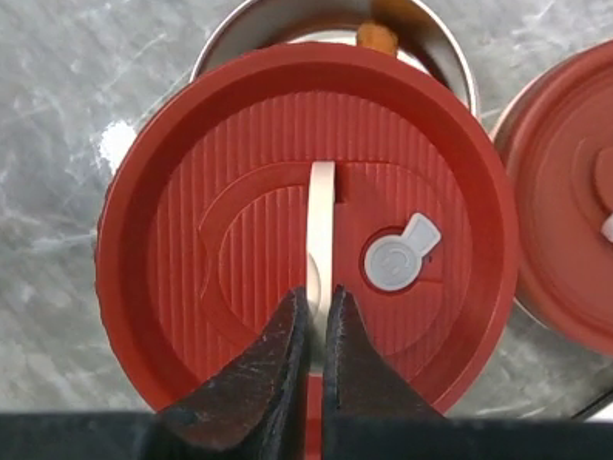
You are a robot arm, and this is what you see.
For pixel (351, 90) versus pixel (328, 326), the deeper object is pixel (351, 90).
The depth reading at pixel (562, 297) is 206 millimetres.
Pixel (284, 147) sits 165 millimetres from the camera.
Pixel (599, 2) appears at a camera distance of 265 millimetres.
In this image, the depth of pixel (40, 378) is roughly 300 millimetres.
